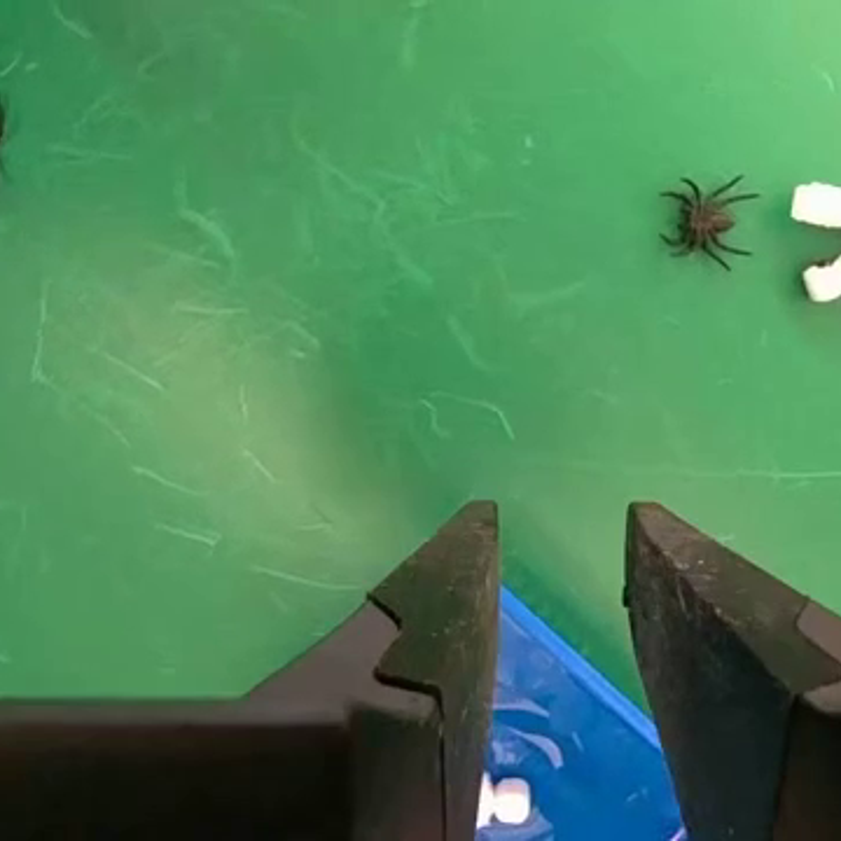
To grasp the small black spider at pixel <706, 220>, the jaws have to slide right.
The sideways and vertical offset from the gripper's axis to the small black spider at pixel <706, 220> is 5.4cm to the right and 2.8cm up.
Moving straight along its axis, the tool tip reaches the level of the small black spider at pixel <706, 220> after 16.1cm.
